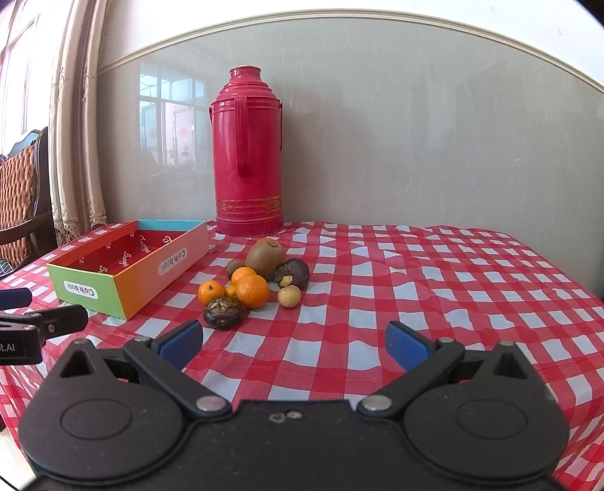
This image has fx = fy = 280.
Tell me the distance from the viewpoint to pixel x=291, y=235. (in millimeters)
I'd say 549 mm.

pixel x=463, y=458 further from lens than pixel x=324, y=394
No.

Report the depth value at pixel x=108, y=91. (in millimeters)
Depth: 642 mm.

Pixel x=354, y=336 is how far from the camera, in millimeters?
Maybe 257 mm.

What's the range from the camera to pixel x=446, y=346, in millimeters?
The depth is 80 mm.

Range to pixel x=429, y=217, in millimeters?
I'd say 623 mm.

From pixel x=429, y=217, how far is pixel x=446, y=346, in millimeters?
My estimate is 621 mm.

